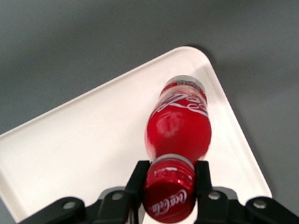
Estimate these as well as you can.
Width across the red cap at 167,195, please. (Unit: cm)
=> 2.3
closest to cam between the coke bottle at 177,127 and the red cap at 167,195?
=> red cap
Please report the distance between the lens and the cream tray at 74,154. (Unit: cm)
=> 37.7
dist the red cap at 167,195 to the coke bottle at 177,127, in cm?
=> 5.3
